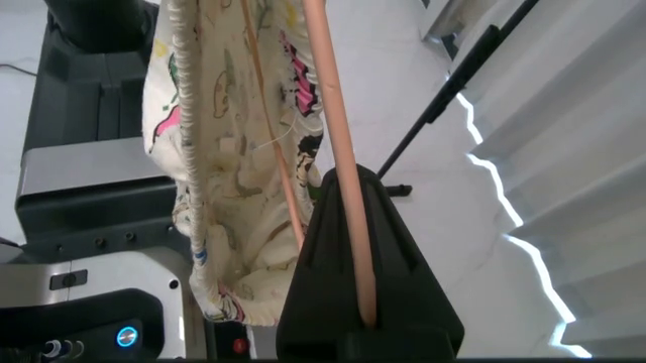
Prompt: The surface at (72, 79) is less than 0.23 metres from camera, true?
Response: Nope

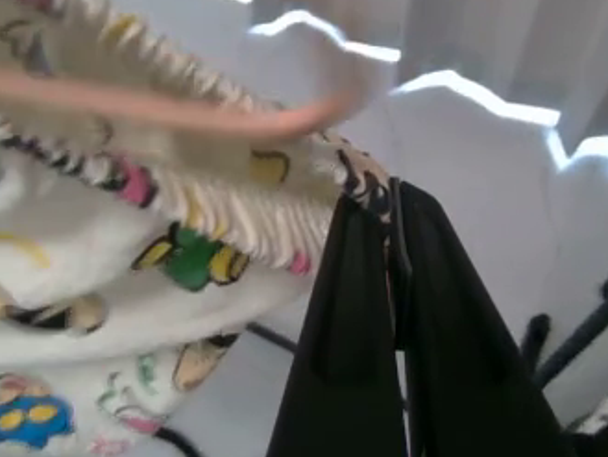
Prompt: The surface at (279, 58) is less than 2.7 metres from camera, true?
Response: Yep

